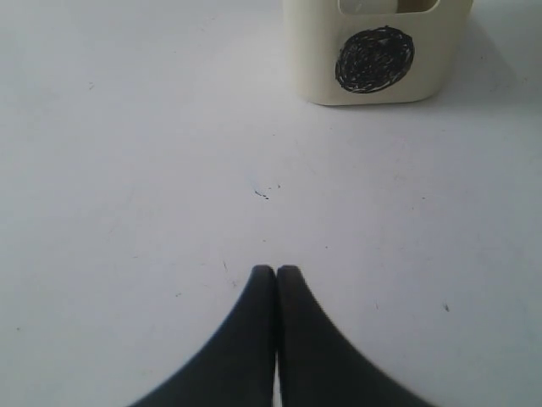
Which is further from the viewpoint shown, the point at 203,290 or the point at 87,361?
the point at 203,290

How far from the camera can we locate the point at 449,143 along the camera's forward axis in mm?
358

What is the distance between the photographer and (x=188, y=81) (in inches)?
17.99

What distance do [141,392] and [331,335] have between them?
6.88 inches

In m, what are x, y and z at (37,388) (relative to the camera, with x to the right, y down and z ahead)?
(-0.121, 0.107, 0.220)

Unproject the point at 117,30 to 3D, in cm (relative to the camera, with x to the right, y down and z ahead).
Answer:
(-20.6, -20.9, 56.9)

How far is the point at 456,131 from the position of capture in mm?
369

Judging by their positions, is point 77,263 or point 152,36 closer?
point 77,263

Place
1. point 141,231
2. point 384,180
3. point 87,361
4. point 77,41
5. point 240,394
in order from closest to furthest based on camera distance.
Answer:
1. point 240,394
2. point 87,361
3. point 141,231
4. point 384,180
5. point 77,41

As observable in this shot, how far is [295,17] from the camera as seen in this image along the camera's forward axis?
1.137 feet

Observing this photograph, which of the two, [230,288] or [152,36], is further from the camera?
[152,36]

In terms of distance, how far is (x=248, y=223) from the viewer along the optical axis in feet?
0.983

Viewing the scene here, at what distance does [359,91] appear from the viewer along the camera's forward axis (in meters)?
0.379

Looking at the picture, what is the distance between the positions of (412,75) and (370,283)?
200mm

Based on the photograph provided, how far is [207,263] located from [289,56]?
21.7 cm

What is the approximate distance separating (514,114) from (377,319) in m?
0.258

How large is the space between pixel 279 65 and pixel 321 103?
0.103 metres

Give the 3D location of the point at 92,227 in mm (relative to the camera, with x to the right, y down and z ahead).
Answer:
(-128, 31, 302)

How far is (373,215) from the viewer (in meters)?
0.301

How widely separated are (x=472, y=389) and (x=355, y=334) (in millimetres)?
62

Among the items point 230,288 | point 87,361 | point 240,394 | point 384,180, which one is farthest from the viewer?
point 384,180

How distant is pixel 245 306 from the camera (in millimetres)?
91

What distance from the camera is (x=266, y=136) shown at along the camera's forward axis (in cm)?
37.8
